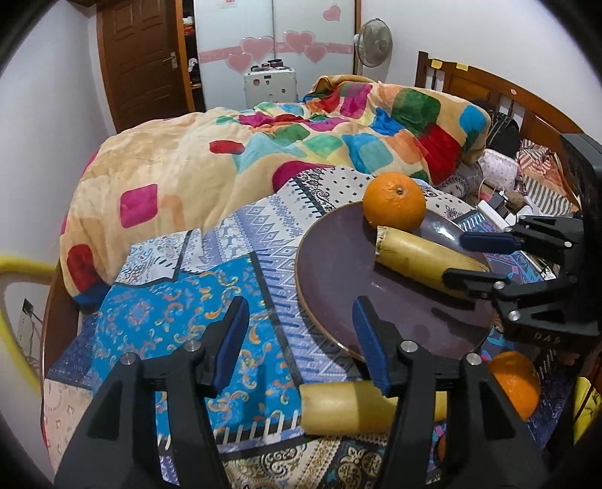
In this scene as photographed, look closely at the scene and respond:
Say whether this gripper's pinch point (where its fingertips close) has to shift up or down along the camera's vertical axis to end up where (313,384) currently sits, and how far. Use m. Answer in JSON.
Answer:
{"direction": "down", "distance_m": 0.052}

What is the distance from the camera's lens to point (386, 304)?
0.18m

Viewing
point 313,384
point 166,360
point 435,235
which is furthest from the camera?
point 435,235

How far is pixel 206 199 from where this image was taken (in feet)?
1.23

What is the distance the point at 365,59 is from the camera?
48.12 inches

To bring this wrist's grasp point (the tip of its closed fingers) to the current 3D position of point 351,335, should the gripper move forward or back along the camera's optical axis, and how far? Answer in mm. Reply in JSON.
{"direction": "forward", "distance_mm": 21}

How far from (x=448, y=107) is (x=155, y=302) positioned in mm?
743

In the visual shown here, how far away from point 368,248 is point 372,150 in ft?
1.19

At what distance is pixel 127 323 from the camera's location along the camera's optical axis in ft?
0.55

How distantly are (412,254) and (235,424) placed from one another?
18.8cm

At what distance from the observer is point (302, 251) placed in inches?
8.05

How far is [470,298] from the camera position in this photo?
0.16 metres

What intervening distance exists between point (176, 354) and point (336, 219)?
20.0 centimetres

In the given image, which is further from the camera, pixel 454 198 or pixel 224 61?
pixel 224 61

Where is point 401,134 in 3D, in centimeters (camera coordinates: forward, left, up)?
(52.0, -26.1, 28.2)

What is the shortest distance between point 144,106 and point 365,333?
2.61 m

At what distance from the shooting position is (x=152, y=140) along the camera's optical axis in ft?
1.57

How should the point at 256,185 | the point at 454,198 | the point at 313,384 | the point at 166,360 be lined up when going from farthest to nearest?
1. the point at 256,185
2. the point at 454,198
3. the point at 313,384
4. the point at 166,360

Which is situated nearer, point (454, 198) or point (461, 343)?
point (461, 343)

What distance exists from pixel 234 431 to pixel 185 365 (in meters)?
0.10

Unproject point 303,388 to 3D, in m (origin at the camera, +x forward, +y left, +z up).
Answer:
(0.117, -0.001, -0.086)

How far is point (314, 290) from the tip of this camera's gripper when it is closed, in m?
0.05

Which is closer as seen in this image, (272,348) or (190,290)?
(272,348)

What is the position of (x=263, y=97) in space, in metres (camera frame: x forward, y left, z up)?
(1.328, 0.257, 0.980)

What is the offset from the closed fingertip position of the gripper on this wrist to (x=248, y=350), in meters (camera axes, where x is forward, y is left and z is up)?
(0.029, 0.040, -0.047)

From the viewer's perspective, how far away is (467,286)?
0.419 feet

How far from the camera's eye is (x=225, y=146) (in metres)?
0.47
